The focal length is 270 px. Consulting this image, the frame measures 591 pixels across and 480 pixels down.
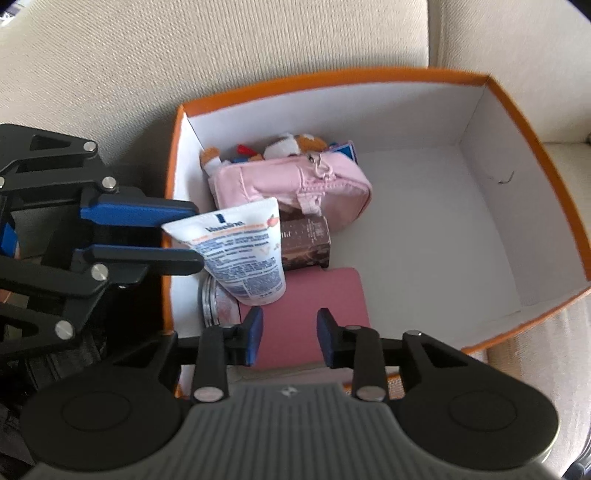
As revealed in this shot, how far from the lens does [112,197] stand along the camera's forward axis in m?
0.131

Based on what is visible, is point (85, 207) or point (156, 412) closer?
point (156, 412)

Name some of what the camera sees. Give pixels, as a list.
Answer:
- plush toy (292,142)
- pink notebook (318,303)
- brown carton (307,240)
- round tin (216,303)
- pink pouch (292,185)
- orange box (332,79)

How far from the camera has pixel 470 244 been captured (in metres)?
0.249

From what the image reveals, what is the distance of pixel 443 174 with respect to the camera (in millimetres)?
277

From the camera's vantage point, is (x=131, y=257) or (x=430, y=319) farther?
(x=430, y=319)

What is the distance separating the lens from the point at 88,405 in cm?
4.4

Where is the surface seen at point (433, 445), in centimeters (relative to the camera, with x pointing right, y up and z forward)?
(2.7, -3.8, 3.9)

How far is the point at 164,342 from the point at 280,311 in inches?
6.21

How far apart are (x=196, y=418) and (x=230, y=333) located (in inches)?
1.73

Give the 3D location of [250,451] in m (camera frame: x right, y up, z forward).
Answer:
(-0.009, -0.038, 0.041)

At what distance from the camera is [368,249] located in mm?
258

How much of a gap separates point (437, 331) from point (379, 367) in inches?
7.79

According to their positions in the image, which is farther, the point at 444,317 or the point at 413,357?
the point at 444,317

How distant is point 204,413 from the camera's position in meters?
0.051

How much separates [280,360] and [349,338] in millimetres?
146

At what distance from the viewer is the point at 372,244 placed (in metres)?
0.259

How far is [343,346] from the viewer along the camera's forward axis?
0.088m
